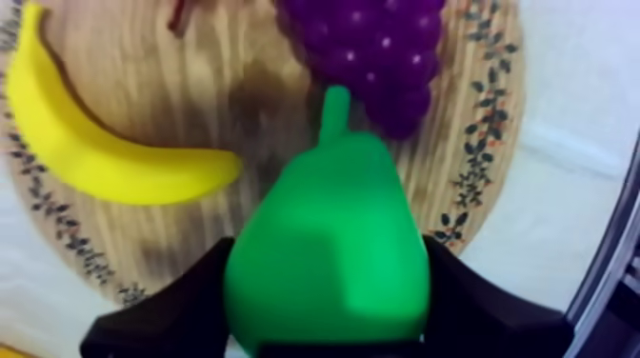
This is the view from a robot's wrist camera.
Prompt: How far from the camera would you say the banana near x=105, y=152 is?
Response: ~16 cm.

Prompt: In terms of distance to the camera, which is greater: the spot at x=624, y=205 or the spot at x=132, y=201?
Response: The spot at x=624, y=205.

Prompt: Can you tell me which is farther away, the spot at x=578, y=23 or the spot at x=570, y=287?
Response: The spot at x=570, y=287.

Prompt: How far is the spot at x=499, y=129 from where the picture was taken?
Response: ~19 cm.

Prompt: What depth would a depth sensor at the camera report for the spot at x=622, y=145?
Response: ~21 cm.

Prompt: For this image, determine the depth of the spot at x=554, y=116.
Response: ~20 cm.

